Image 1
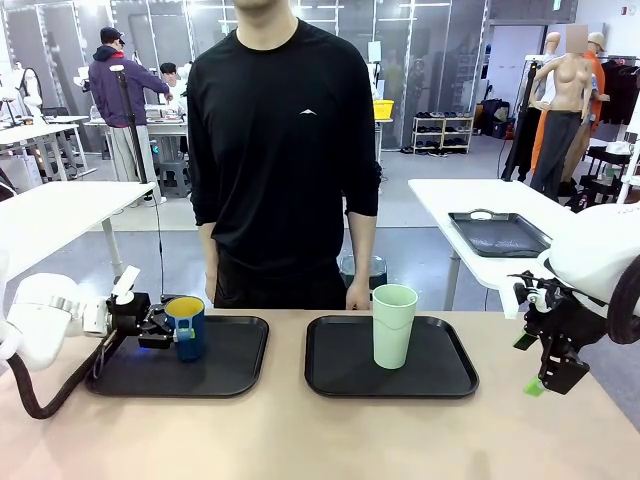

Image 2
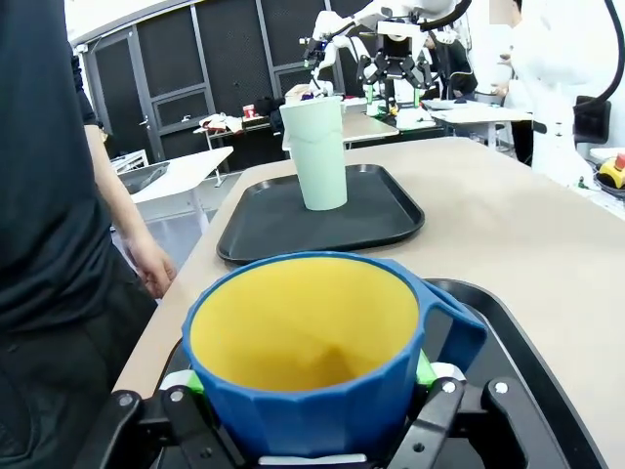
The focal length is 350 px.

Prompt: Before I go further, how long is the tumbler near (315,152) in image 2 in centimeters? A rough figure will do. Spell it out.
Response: Sixteen centimetres.

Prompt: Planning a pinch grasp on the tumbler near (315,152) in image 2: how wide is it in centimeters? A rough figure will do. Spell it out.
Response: Eight centimetres.

